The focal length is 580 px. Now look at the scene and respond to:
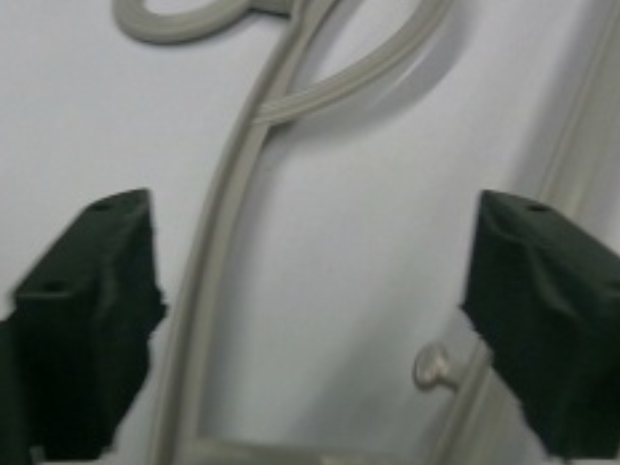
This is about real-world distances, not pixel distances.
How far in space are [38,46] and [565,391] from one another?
0.24 metres

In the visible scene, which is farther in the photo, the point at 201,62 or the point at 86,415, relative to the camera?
the point at 201,62

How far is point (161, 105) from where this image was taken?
208 millimetres

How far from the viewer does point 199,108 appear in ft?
0.67

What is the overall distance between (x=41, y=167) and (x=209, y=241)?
7.6 cm

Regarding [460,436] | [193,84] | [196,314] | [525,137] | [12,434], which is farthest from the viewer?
[193,84]

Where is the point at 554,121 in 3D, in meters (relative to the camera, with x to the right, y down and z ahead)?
(0.074, -0.033, 0.182)

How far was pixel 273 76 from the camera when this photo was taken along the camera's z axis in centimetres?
20.3

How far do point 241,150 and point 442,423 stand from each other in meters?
0.10

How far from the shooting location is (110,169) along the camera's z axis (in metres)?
0.19

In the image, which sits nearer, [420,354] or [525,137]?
[420,354]

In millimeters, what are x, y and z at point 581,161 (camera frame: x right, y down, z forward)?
(77, -20, 172)

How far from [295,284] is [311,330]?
14mm

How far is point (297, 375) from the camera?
5.70 inches

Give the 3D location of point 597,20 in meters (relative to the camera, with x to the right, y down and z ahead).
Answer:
(0.097, -0.072, 0.205)

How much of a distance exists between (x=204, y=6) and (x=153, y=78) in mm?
41

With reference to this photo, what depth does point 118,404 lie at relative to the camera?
0.08 m

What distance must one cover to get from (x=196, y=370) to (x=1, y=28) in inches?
7.72

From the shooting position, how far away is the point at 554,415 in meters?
0.08

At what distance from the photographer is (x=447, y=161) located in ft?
0.58

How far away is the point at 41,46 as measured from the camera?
0.24 m

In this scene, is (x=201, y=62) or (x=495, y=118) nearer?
(x=495, y=118)

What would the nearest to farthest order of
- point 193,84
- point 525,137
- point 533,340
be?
point 533,340
point 525,137
point 193,84
